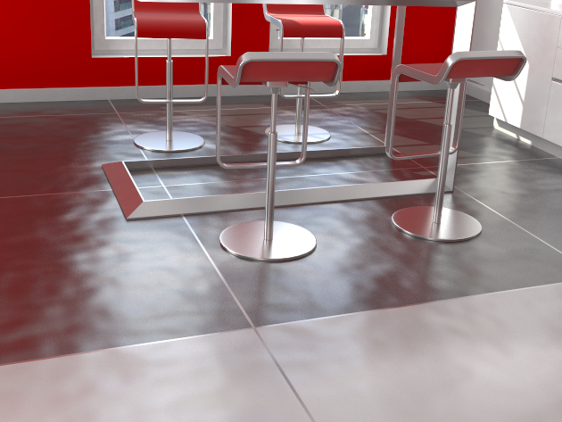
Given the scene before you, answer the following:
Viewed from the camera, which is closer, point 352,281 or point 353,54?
point 352,281

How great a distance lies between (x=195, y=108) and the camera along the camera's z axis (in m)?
5.56

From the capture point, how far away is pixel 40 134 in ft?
15.7

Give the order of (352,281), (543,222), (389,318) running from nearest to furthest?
(389,318) → (352,281) → (543,222)

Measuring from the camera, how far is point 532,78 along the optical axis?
16.2 feet

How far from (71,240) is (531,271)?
6.27ft

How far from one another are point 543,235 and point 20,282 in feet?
7.47

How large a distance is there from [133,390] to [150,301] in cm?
56

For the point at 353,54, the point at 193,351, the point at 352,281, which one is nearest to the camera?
the point at 193,351

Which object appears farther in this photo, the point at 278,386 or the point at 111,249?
the point at 111,249

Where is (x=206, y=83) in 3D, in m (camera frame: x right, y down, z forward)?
(-0.42, -0.72, 4.48)

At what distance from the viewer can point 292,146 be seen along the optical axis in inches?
188

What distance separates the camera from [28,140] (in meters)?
4.65

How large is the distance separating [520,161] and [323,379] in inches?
108

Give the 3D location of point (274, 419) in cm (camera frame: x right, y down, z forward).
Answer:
(-2, 59, 225)

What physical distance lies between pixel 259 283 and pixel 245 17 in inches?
128

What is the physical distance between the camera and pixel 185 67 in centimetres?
579

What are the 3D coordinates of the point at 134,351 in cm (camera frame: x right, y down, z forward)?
(-46, 45, 256)

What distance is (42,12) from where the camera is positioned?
534 centimetres

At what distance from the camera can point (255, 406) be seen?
2.30 metres

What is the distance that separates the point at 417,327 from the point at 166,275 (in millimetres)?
984

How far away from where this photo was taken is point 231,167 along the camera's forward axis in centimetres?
342

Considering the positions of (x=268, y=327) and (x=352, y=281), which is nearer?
(x=268, y=327)
